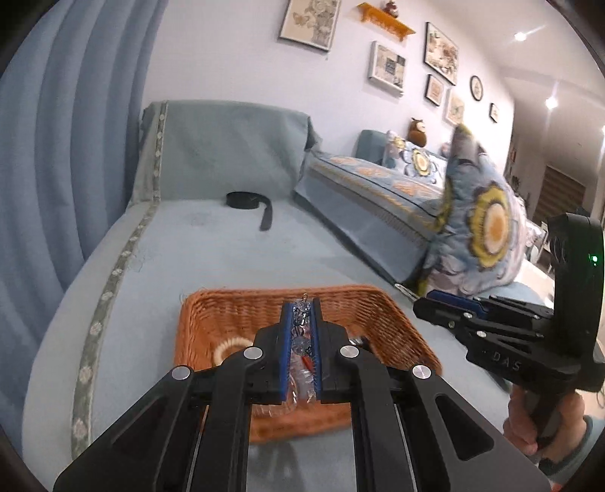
3D distance between the pale wall at (226, 56) and the long daybed at (197, 257)	105.6 centimetres
range to the side bolster at (371, 197)	66.9 centimetres
dist pixel (328, 435) to the side bolster at (371, 197)	62.5 centimetres
pixel (113, 201) behind pixel (219, 316) (depth)	38.6 centimetres
